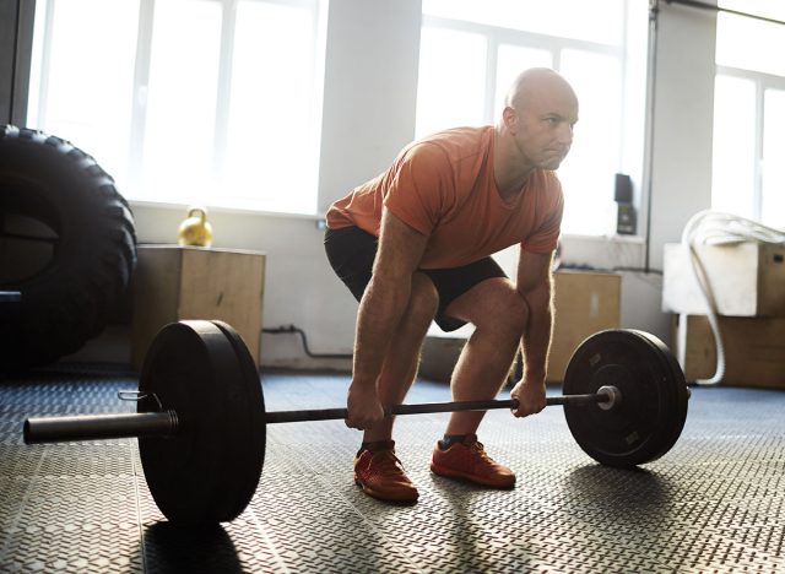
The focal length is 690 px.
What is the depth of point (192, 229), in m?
3.416
